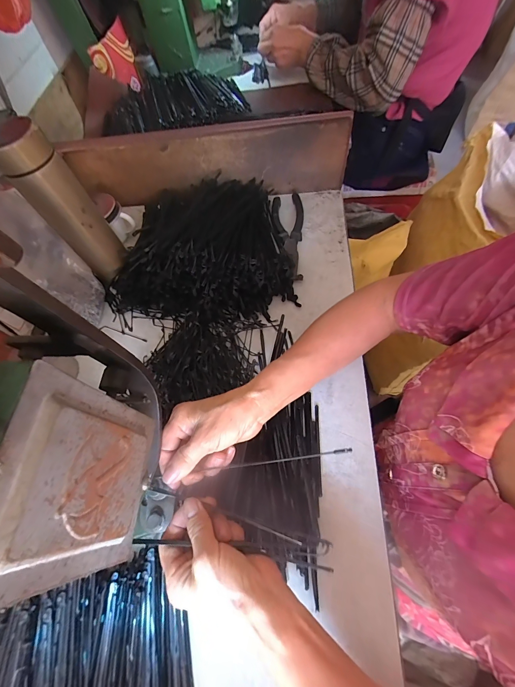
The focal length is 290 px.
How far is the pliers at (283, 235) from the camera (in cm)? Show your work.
Edges: (294, 192), (294, 281)
Real size parallel to the image plane ≈ 14.2 cm
Apparent size = 281 - 192 = 89 px
Depth = focal length · real size / apparent size = 290 · 14.2 / 89 = 46.3 cm
